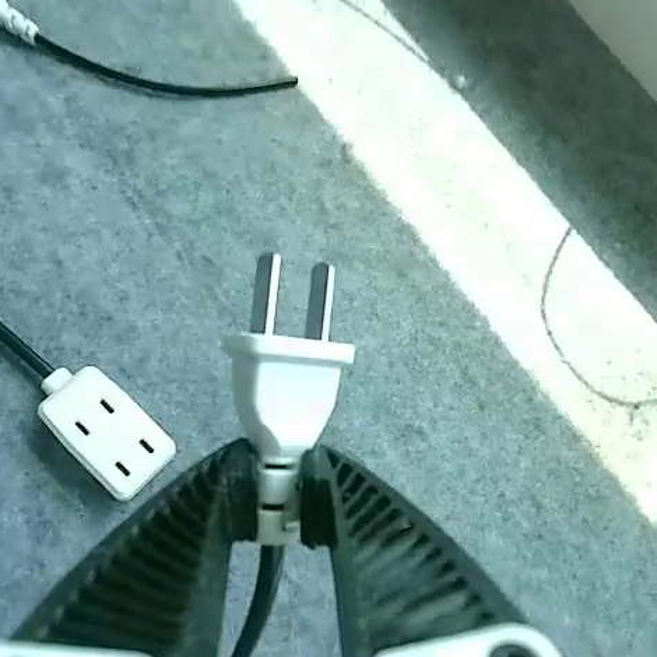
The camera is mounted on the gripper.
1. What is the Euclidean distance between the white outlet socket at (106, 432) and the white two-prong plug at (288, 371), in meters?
around 0.138 meters
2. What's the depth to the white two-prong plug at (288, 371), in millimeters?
around 127 millimeters
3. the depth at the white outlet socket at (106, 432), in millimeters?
around 239 millimeters
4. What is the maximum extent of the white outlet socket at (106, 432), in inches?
around 2.3 inches
